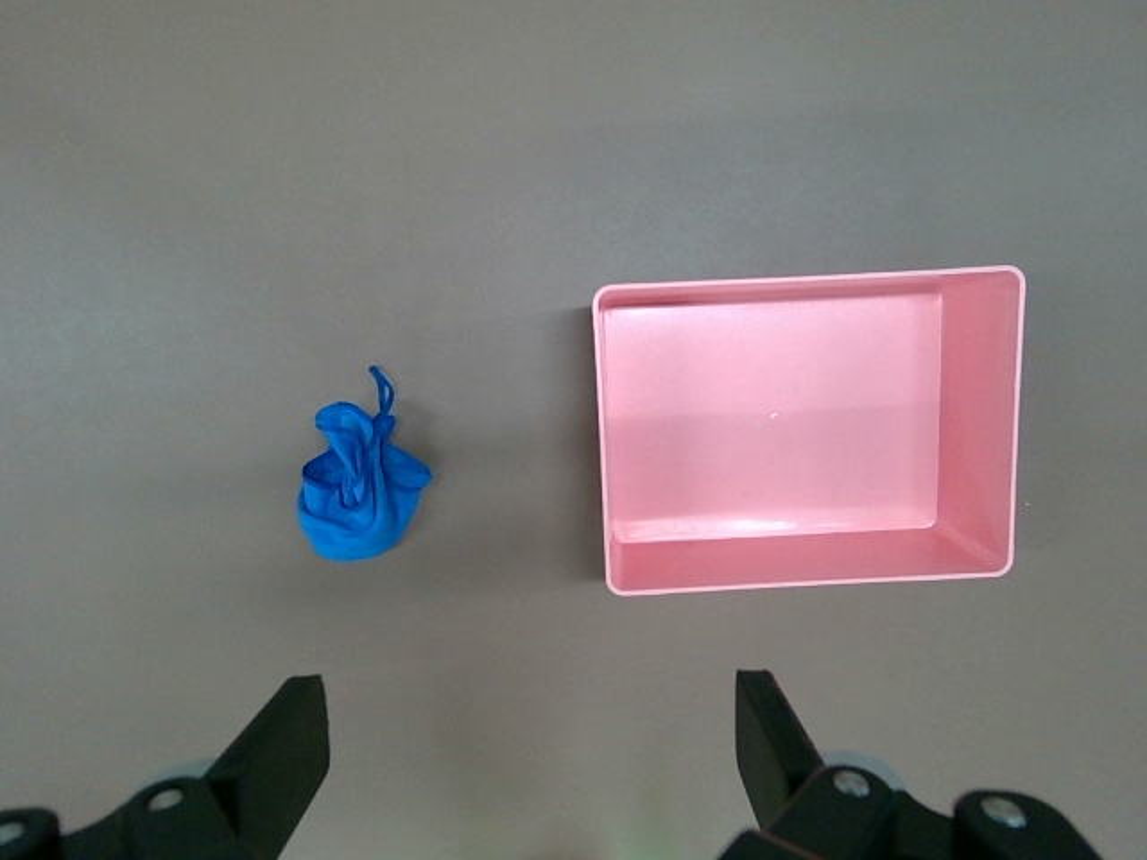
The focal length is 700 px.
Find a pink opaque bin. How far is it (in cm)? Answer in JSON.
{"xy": [807, 430], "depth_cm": 61.7}
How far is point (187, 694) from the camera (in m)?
0.661
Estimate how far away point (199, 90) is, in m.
0.574
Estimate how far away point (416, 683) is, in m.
0.658
